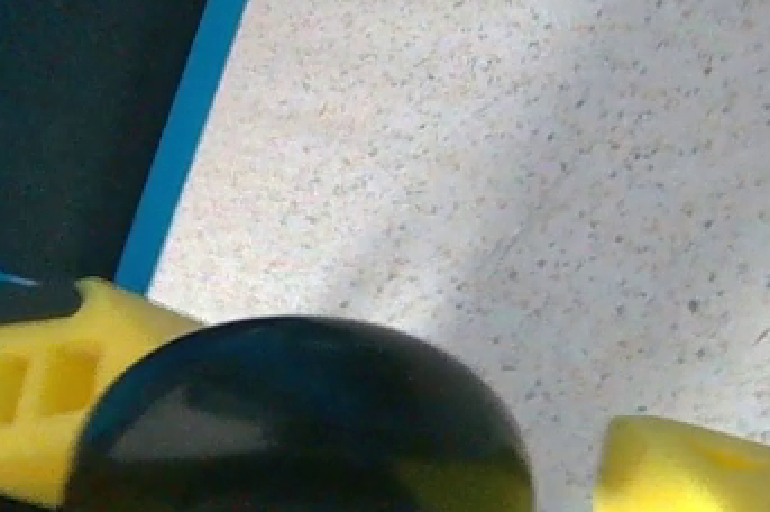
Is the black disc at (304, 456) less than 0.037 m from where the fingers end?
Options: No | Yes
Yes
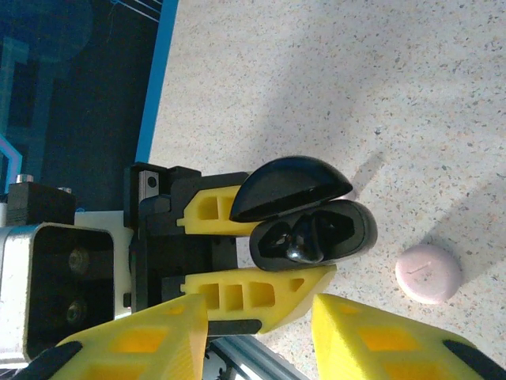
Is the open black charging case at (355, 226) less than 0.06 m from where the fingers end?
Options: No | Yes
Yes
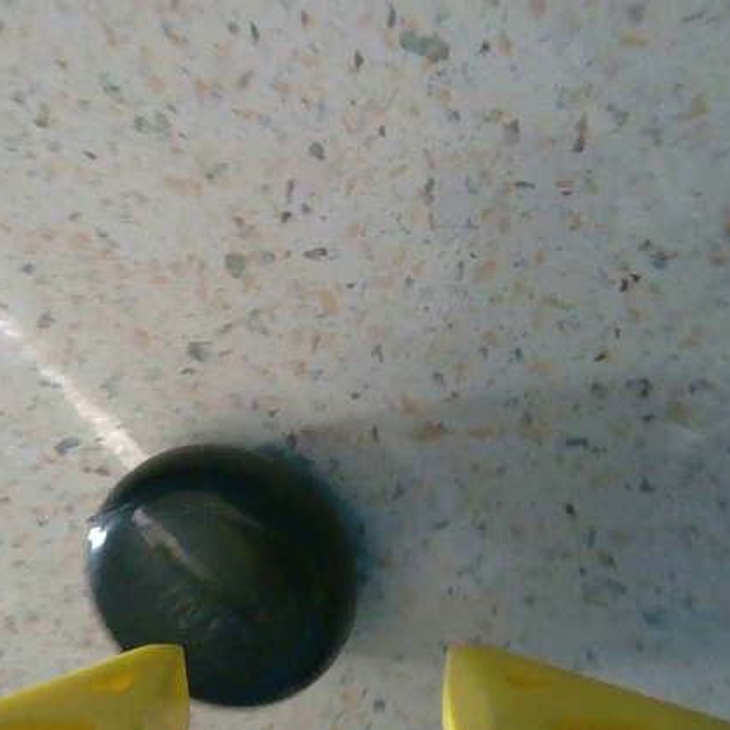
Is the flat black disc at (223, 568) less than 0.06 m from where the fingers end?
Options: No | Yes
Yes
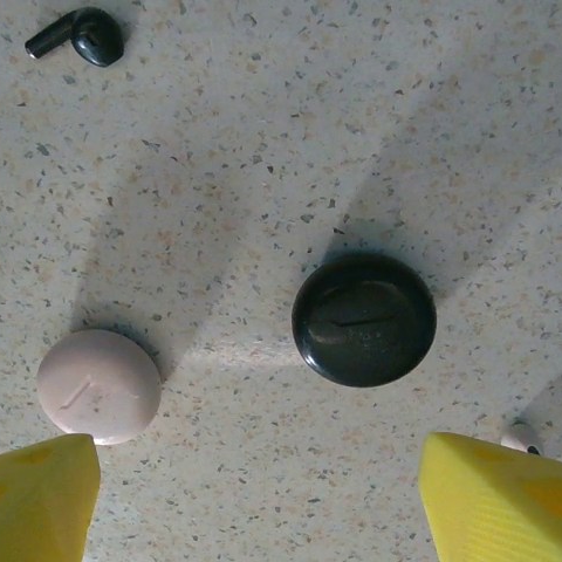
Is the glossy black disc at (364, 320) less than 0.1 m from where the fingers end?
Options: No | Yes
Yes
